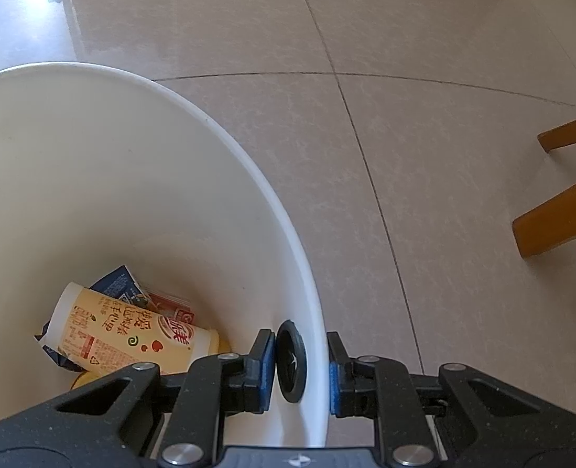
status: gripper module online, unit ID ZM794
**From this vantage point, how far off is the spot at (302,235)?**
Approx. 41.1cm

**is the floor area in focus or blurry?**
in focus, fairly sharp

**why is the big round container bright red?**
It isn't red, the big round container is white.

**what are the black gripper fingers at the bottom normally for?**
They're for gripping and holding objects.

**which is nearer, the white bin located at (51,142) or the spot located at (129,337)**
The white bin

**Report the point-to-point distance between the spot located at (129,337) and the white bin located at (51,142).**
Approx. 14.3cm

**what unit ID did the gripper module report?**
ZM794

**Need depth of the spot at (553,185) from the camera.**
Approx. 54.2cm

